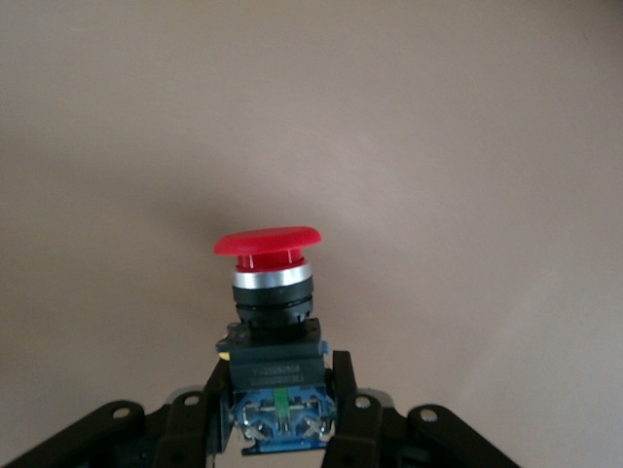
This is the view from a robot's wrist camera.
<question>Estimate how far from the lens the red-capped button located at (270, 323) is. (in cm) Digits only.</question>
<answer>13.4</answer>
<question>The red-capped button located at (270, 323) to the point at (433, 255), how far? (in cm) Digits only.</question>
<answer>23.1</answer>
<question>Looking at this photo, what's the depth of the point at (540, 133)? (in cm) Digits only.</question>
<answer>32.0</answer>
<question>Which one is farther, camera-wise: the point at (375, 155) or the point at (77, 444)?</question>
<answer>point at (375, 155)</answer>
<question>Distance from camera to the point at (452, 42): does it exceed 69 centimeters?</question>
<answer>No</answer>
